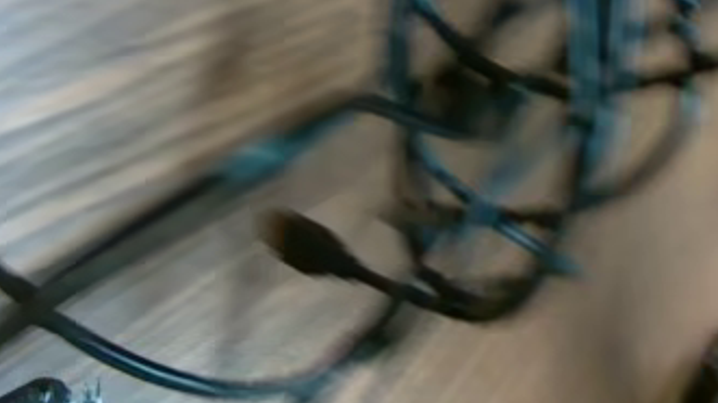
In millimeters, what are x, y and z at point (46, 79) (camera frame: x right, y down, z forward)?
(-99, -39, 232)

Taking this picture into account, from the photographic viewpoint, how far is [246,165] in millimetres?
276

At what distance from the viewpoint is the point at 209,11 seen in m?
0.264

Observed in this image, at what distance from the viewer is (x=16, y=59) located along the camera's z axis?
0.745 ft

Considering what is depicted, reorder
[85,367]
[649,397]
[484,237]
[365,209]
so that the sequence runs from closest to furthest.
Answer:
[85,367] < [365,209] < [484,237] < [649,397]

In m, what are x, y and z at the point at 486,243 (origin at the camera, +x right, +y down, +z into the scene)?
(0.066, 0.021, 0.358)

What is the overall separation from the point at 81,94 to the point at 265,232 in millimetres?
84

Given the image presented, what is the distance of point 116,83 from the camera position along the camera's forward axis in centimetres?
24.5

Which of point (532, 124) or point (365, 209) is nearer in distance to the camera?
point (365, 209)

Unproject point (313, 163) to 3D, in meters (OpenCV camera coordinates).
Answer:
(-0.018, -0.016, 0.293)

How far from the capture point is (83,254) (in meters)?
0.242

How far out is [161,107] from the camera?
0.255 metres

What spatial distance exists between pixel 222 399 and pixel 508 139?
0.190 metres

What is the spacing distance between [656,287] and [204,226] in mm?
321

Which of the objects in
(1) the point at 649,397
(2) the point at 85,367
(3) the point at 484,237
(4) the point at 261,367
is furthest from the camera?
(1) the point at 649,397

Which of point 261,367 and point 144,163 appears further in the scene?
point 261,367

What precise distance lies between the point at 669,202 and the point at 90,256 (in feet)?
1.226

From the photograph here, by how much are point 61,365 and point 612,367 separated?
321 mm

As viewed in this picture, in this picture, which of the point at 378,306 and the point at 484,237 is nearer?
the point at 378,306

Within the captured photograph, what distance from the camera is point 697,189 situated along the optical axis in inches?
19.19

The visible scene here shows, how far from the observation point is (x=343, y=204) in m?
0.303

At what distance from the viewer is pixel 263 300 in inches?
11.12
